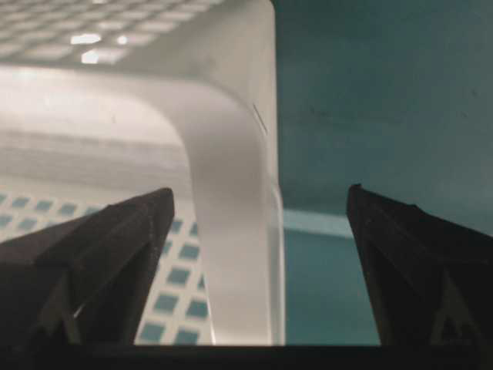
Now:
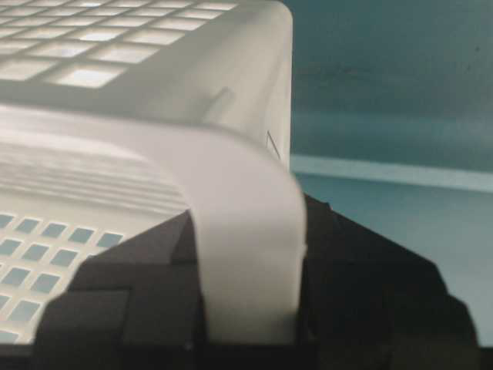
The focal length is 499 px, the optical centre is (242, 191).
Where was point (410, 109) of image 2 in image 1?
[380, 162]
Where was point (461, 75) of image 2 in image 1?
[434, 127]
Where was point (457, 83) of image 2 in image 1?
[430, 135]
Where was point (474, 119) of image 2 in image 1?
[452, 175]
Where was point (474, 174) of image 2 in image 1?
hidden
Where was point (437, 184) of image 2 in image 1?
hidden
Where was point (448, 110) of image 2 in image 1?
[422, 164]
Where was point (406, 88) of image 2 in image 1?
[373, 140]
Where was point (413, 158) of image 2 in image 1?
hidden
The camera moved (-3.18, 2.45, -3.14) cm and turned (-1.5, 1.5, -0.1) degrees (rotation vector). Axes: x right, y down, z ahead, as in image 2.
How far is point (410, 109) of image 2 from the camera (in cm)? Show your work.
In image 1: (380, 162)
Lens distortion: small
Without the rotation = (380, 162) rotated by (1.5, -1.5, 0.1) degrees = (366, 149)
Shift in x = 366 - 410 = -44 px
Pixels from centre = 366 - 242 = 124 px
Depth = (focal length * move right - pixels from centre * move ahead) / shift = (499 * (-3.18) - 124 * (-3.14)) / (-44) = (-1586.82 - (-389.36)) / (-44) = -1197.46 / (-44) = 27.2 cm
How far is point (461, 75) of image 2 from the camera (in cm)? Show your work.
In image 1: (434, 127)
Lens distortion: small
Without the rotation = (434, 127) rotated by (1.5, -1.5, 0.1) degrees = (420, 115)
Shift in x = 420 - 461 = -41 px
Pixels from centre = 420 - 242 = 178 px
Depth = (focal length * move right - pixels from centre * move ahead) / shift = (499 * (-3.18) - 178 * (-3.14)) / (-41) = (-1586.82 - (-558.92)) / (-41) = -1027.9 / (-41) = 25.1 cm
